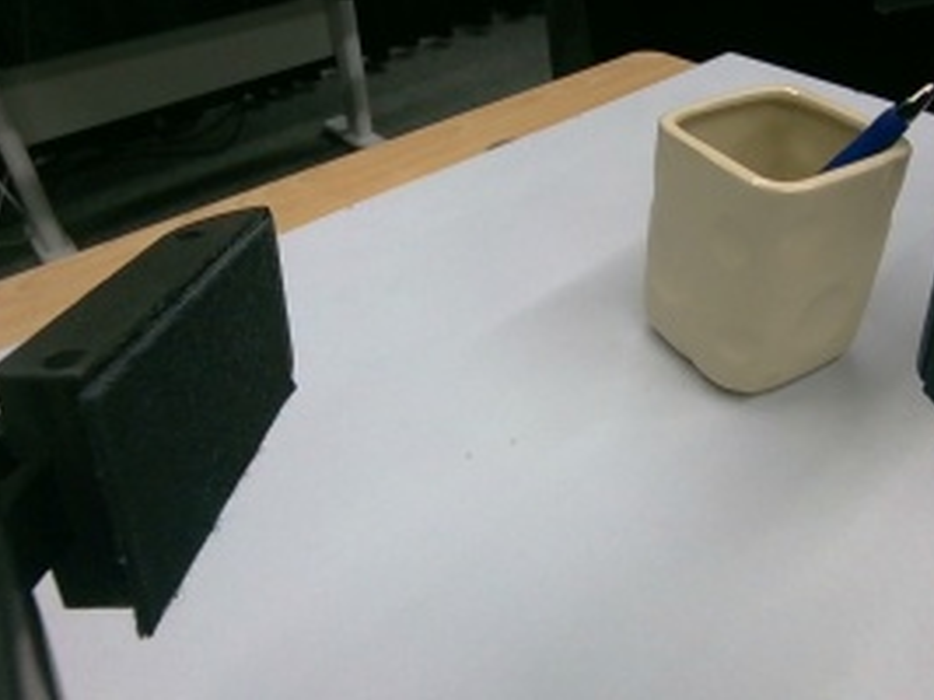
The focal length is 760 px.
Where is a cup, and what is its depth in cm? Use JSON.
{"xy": [764, 236], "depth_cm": 28.2}
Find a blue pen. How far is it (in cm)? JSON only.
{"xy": [879, 131], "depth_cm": 29.9}
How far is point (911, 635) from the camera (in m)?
0.25
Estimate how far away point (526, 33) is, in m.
2.72
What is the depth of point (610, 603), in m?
0.26
